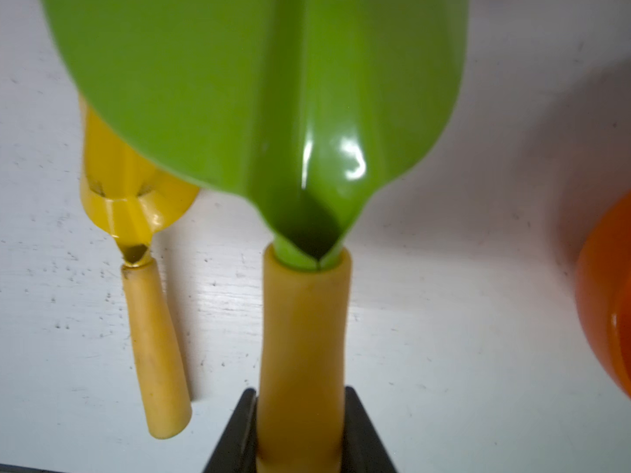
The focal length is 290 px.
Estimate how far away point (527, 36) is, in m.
0.136
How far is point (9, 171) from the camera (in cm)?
16.8
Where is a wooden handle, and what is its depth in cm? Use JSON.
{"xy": [161, 377], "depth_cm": 15.9}
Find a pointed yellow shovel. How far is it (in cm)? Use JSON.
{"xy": [135, 198], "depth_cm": 13.7}
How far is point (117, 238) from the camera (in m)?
0.143
